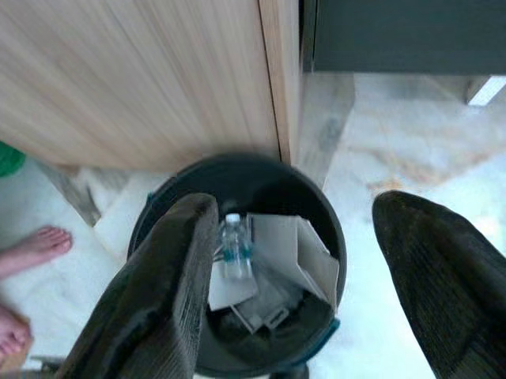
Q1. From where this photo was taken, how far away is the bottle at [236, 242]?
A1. Approx. 62.0 centimetres

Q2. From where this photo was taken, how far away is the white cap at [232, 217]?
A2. Approx. 63.2 centimetres

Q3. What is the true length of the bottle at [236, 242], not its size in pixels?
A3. Approx. 12.6 centimetres

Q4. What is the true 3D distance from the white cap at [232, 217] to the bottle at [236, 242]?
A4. Approx. 5.0 centimetres

